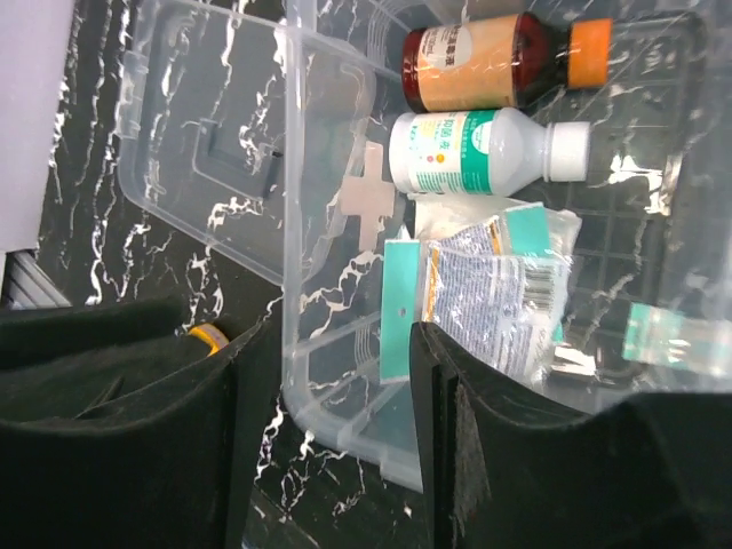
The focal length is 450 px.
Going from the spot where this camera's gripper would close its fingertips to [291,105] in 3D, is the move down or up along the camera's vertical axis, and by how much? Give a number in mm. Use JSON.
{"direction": "up", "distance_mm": 88}

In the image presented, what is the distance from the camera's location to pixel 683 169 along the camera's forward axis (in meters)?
0.225

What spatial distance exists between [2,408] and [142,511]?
12.0cm

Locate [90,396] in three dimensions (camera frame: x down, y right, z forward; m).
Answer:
(0.043, -0.100, 0.162)

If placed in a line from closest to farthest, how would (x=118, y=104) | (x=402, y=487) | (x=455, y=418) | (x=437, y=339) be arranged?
(x=455, y=418)
(x=437, y=339)
(x=402, y=487)
(x=118, y=104)

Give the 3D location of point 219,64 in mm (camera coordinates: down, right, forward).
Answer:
(-170, -117, 354)

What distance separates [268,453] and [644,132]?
14.50 inches

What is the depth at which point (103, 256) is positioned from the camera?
47.0 centimetres

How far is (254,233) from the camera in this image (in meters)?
0.364

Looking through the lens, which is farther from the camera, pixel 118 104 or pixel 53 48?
pixel 53 48

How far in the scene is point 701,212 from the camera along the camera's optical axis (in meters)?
0.224

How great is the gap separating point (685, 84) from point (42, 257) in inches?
24.73

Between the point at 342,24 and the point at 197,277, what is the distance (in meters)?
0.278

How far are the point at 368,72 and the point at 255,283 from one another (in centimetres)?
20.8

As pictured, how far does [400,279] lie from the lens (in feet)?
0.797

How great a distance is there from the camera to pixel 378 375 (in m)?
0.252

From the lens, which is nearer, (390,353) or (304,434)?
(390,353)

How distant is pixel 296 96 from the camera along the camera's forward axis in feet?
0.602

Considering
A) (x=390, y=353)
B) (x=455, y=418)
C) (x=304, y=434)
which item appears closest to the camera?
(x=455, y=418)

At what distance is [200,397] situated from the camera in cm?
8.1

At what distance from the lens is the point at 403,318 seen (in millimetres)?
246

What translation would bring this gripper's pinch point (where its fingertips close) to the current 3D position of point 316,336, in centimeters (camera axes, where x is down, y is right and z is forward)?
(1.1, -1.7, 7.0)

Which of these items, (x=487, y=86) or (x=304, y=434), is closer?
(x=487, y=86)

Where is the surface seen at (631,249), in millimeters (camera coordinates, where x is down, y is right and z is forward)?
(-16, 143, 241)

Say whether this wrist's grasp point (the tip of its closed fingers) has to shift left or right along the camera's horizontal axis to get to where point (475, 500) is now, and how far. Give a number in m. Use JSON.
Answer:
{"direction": "right", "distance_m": 0.026}

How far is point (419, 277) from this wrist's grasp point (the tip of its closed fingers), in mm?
103

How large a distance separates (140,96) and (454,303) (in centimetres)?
34.6
